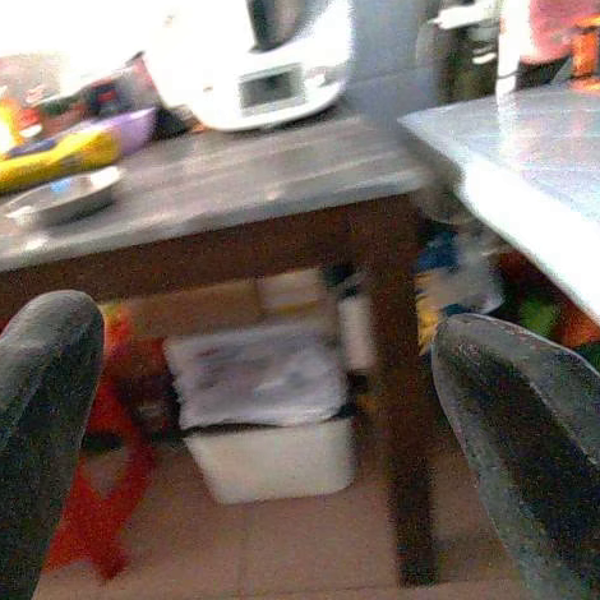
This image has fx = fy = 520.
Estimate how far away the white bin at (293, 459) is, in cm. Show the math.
True size: about 29.9 cm
Edge pixels: (200, 469), (353, 454)
Apparent size = sqrt((353 - 200)^2 + (469 - 454)^2) = 154 px
Distance from the camera = focal length * true size / apparent size = 520 * 29.9 / 154 = 101.0 cm
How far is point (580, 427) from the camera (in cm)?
6.4
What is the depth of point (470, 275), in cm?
84.5
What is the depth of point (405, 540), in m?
0.786
